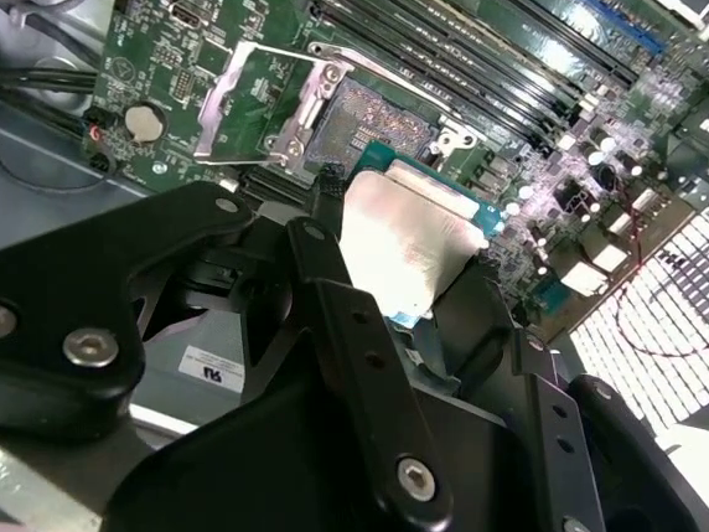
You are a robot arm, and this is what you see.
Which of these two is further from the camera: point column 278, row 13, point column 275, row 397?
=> point column 278, row 13
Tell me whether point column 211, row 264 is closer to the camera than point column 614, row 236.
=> yes
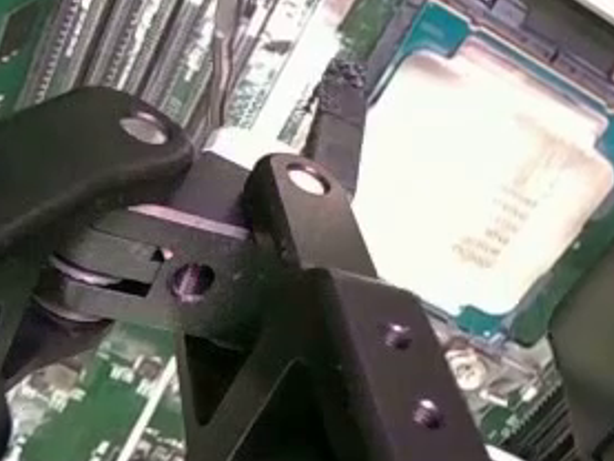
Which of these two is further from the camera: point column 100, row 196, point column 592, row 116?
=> point column 592, row 116
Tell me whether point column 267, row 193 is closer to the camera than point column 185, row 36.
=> yes
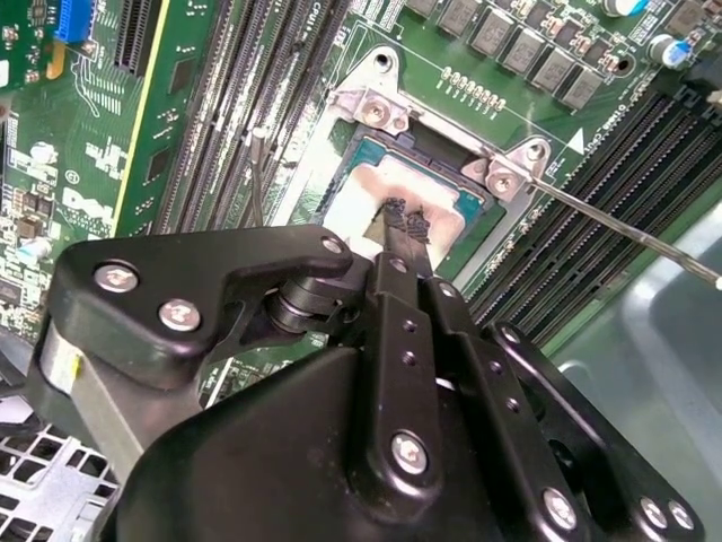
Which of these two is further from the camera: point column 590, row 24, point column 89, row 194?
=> point column 89, row 194
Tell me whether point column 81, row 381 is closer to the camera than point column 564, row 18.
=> yes
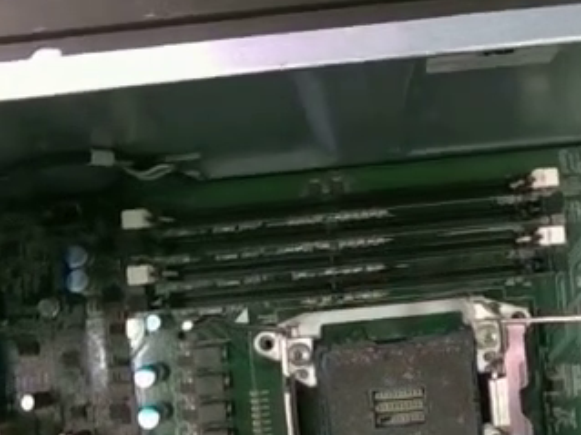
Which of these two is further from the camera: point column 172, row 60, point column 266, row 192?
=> point column 266, row 192
